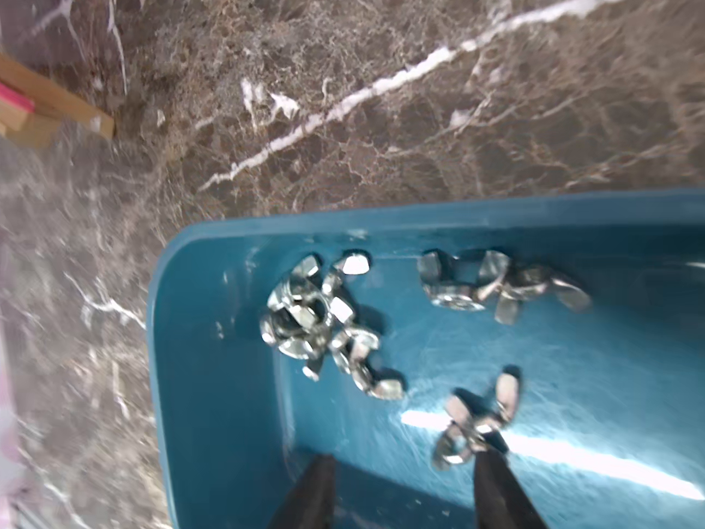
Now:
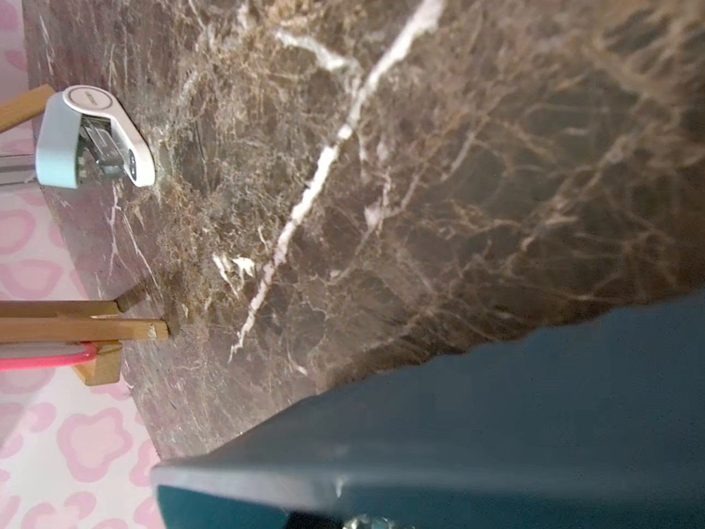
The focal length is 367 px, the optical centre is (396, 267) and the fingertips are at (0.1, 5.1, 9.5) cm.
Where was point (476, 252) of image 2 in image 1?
[531, 177]
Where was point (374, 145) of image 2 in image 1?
[490, 68]
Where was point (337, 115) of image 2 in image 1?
[469, 30]
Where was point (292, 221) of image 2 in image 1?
[371, 89]
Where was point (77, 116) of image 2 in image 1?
out of view
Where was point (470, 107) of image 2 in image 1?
[579, 81]
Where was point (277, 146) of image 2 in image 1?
[392, 21]
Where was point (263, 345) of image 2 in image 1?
[264, 185]
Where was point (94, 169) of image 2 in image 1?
out of view
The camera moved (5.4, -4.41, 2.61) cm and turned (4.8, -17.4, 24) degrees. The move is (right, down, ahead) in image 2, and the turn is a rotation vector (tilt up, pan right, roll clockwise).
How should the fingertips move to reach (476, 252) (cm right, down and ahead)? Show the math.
Same point in image 1: (531, 177)
Lens distortion: small
With the camera's turn undone = (531, 177) rotated by (-4.8, 17.4, -24) degrees = (616, 119)
Parallax in x = 616 - 476 = 140 px
Pixels from centre = 616 - 396 = 220 px
Depth = (focal length × move right - pixels from centre × move ahead) / parallax = (367 × 5.4 - 220 × 2.61) / 140 = (1981.8 - 574.2) / 140 = 1407.6 / 140 = 10.1 cm
Right of the camera = (x - centre x) × depth / focal length = (476 - 396) × 10.1 / 367 = 2.2 cm
Down from the camera = (y - centre y) × depth / focal length = (252 - 267) × 10.1 / 367 = -0.4 cm
From the fingertips = (right, down, depth) - fingertips = (2.2, -0.4, 10.1) - (0.1, 5.1, 9.5) = (2.1, -5.5, 0.6) cm
If I closed now, would that point be between the fingertips? no
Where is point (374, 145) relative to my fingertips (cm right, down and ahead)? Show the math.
Same point in image 1: (490, 68)
Lens distortion: small
With the camera's turn undone = (490, 68) rotated by (-4.8, 17.4, -24) degrees = (518, 44)
Parallax in x = 518 - 374 = 144 px
Pixels from centre = 518 - 396 = 122 px
Depth = (focal length × move right - pixels from centre × move ahead) / parallax = (367 × 5.4 - 122 × 2.61) / 144 = (1981.8 - 318.42) / 144 = 1663.38 / 144 = 11.6 cm
Right of the camera ≈ -0.7 cm
Down from the camera ≈ -3.6 cm
From the fingertips = (right, down, depth) - fingertips = (-0.7, -3.6, 11.6) - (0.1, 5.1, 9.5) = (-0.8, -8.7, 2.1) cm
If I closed now, would that point be between the fingertips? no
